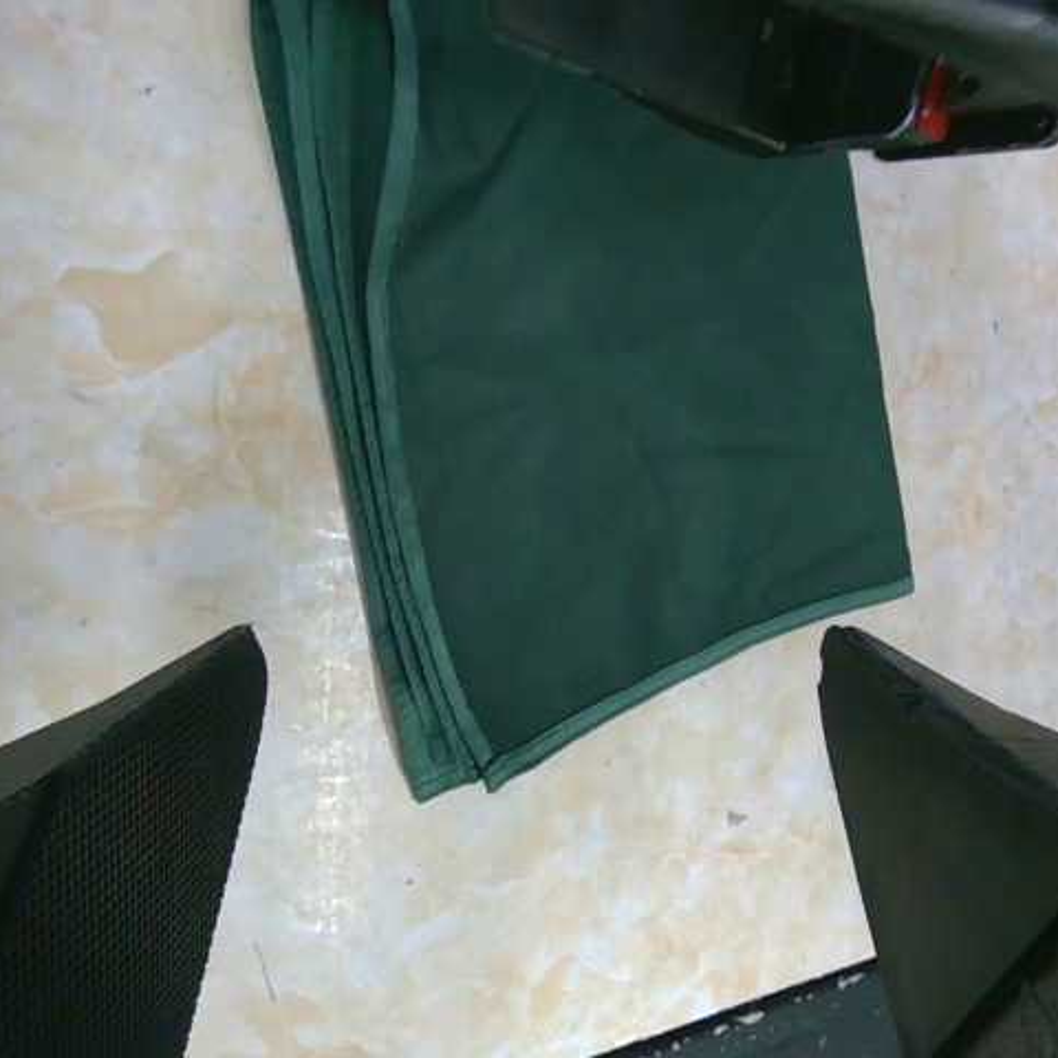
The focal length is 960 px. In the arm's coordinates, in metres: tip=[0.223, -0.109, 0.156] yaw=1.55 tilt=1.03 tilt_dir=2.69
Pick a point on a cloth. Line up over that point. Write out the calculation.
Cloth: pixel (587, 296)
Spot straight below the gripper: (250, 606)
Offset right in the picture ~ 0.114 m
Offset up in the picture ~ 0.103 m
Picture right, in the arm's axes = (cos(yaw), sin(yaw)) = (cos(1.55), sin(1.55)) = (0.021, 1.000)
Picture up, in the arm's axes = (-sin(yaw), cos(yaw)) = (-1.000, 0.021)
Move = offset right * picture right + offset up * picture up = 0.114 * (0.021, 1.000) + 0.103 * (-1.000, 0.021) = (-0.101, 0.116) m
New position = tip + move = (0.223, -0.109) + (-0.101, 0.116) = (0.122, 0.007) m
Distance to move = sqrt((-0.101)**2 + 0.116**2) = 0.154 m
Lined up before the move (within 0.02 m)? 0.154 >= 0.02, so no
